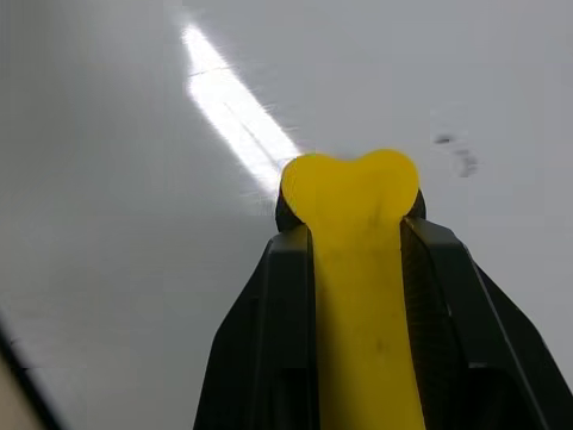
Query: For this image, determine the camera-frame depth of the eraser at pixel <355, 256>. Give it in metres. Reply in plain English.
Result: From where the picture was taken, the eraser at pixel <355, 256> is about 0.099 m away.
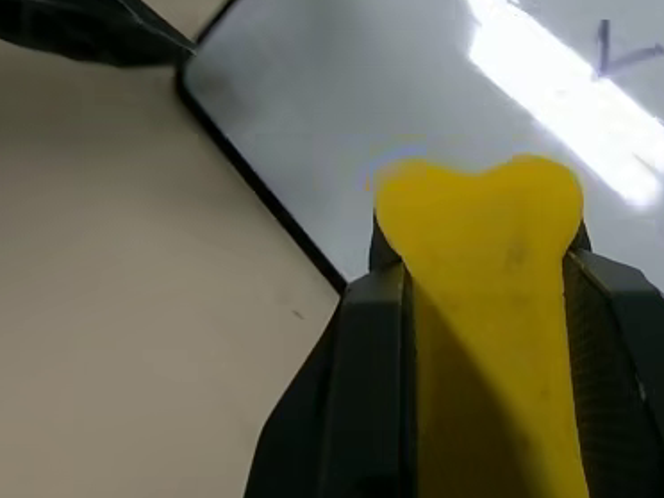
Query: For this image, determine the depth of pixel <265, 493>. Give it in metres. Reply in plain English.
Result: From where the picture was taken, pixel <265, 493> is about 0.064 m away.
